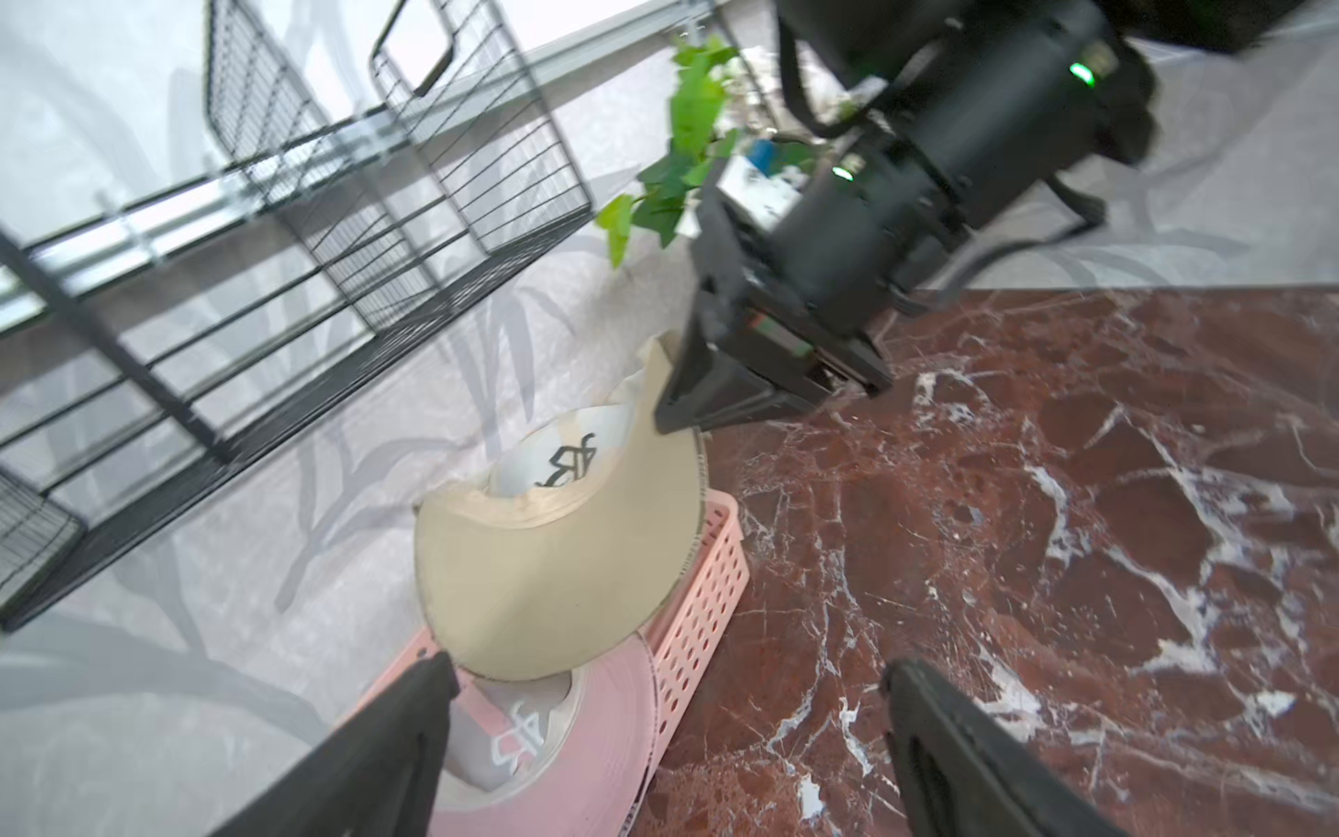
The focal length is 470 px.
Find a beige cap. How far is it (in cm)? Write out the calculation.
Position in the image: (551, 568)
Edge pixels: (433, 632), (700, 446)
Apparent size = √((700 − 433)² + (632 − 446)²) = 325 px
Actual size ≈ 17.1 cm
Depth = focal length × actual size / apparent size = 470 × 17.1 / 325 = 24.7 cm
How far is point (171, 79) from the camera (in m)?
0.327
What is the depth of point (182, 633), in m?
0.365
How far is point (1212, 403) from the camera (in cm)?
37.4
